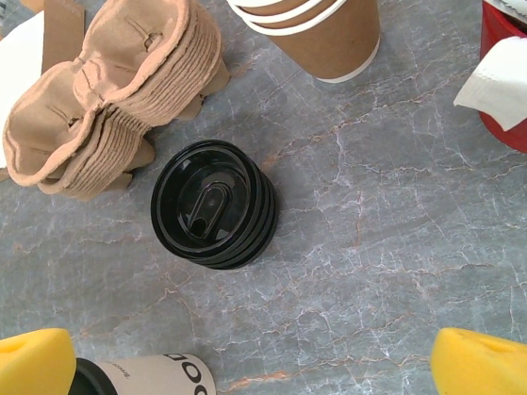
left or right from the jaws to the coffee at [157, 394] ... Left
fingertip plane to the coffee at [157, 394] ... 9.4 cm
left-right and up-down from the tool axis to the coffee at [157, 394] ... Left by 6.2 cm and down by 14.5 cm
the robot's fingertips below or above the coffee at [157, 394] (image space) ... Above
